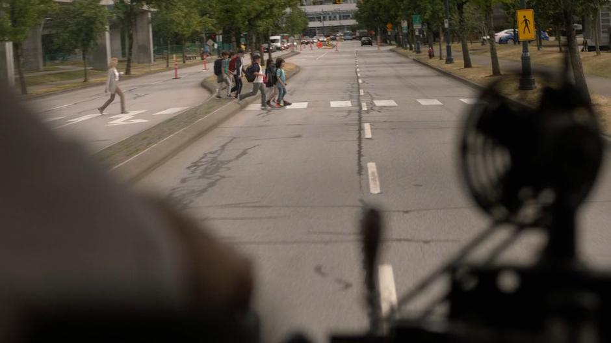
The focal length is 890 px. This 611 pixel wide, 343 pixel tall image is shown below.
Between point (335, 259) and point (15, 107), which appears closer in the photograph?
point (15, 107)

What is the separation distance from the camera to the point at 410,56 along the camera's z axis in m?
71.8

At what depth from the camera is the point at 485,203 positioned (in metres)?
1.49

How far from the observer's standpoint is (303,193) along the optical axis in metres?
11.8

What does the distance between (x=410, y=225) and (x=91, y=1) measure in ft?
152

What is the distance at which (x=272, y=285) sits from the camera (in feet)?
22.4

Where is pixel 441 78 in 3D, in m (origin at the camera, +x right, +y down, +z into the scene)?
(6.10, -4.15, 39.75)

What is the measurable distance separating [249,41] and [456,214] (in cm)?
4190

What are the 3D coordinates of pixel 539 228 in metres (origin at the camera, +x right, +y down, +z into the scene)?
(0.38, 0.09, 1.45)

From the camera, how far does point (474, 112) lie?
151 cm

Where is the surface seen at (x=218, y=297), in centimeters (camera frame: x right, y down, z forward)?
(-10, 14, 102)

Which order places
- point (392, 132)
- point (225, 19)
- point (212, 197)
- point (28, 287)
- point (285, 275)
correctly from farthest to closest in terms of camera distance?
point (225, 19) > point (392, 132) > point (212, 197) > point (285, 275) > point (28, 287)

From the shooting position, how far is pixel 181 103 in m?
31.8

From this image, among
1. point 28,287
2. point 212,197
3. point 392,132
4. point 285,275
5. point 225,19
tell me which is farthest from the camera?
point 225,19

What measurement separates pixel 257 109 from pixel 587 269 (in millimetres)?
26631

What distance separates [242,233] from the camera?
9.36m

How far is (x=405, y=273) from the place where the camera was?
24.3ft

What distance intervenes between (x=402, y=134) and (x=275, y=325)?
17568mm

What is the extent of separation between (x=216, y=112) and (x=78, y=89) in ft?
81.2

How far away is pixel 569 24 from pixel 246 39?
142 feet

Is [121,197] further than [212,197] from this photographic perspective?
No

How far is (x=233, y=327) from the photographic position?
1.04m

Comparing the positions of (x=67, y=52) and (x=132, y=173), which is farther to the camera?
(x=67, y=52)
